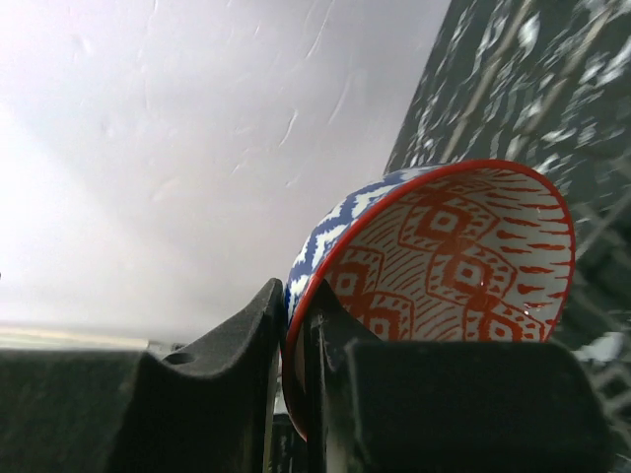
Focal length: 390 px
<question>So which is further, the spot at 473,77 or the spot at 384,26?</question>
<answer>The spot at 384,26.</answer>
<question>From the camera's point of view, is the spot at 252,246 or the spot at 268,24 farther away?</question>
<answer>The spot at 252,246 is further away.</answer>
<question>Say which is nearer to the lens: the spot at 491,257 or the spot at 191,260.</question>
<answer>The spot at 491,257 sits closer.</answer>
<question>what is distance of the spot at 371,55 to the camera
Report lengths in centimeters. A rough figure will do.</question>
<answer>Its depth is about 50 centimetres.</answer>
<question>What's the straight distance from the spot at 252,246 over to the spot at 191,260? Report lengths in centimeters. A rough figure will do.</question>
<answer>roughly 12 centimetres</answer>
